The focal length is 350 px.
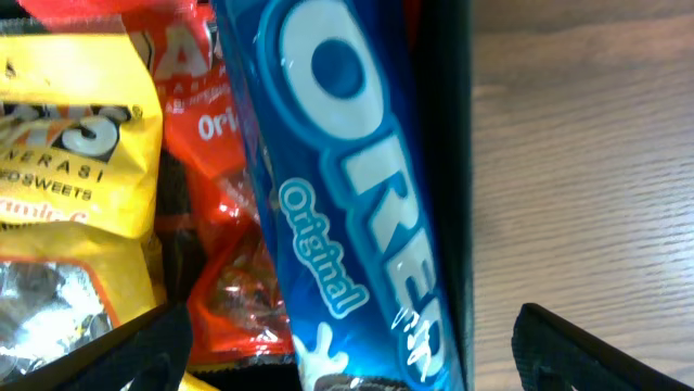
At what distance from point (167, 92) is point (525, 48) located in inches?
5.46

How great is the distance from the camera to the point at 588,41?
0.147 metres

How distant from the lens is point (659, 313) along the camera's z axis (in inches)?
7.67

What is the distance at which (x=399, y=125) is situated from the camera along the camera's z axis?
0.084m

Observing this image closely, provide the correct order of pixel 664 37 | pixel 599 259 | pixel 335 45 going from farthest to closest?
pixel 599 259
pixel 664 37
pixel 335 45

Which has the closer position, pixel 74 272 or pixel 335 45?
pixel 335 45

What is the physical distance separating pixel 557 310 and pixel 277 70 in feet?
0.644

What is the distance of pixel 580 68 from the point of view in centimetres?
15.0

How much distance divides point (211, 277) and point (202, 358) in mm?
33

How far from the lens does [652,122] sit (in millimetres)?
159

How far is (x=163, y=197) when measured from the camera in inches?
5.38

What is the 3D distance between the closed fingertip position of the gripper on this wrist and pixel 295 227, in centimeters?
3.1

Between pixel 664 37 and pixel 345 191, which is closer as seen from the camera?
pixel 345 191

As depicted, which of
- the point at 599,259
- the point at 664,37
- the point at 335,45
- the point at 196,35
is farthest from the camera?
the point at 599,259

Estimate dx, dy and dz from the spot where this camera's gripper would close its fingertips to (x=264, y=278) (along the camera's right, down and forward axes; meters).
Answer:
(-0.031, -0.003, 0.036)

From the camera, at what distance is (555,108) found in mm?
156

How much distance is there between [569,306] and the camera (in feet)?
0.629

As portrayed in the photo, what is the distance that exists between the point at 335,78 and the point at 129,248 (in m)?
0.093

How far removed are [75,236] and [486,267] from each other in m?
0.174

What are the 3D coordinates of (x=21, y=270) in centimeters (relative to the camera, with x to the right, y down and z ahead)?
(-10.0, 2.3, 10.7)

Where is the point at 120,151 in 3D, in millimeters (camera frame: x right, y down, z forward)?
(-69, -13, 106)

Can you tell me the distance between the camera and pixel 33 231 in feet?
0.346

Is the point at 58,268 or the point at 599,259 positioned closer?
the point at 58,268

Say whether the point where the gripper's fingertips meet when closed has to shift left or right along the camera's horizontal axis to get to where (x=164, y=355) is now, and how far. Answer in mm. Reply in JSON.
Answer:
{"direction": "left", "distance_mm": 44}

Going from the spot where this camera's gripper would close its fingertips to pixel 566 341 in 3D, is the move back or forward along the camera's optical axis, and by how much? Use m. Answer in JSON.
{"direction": "back", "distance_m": 0.023}

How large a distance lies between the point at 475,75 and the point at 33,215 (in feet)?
0.542

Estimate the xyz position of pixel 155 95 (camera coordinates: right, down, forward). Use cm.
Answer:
(-5.7, -2.9, 10.3)
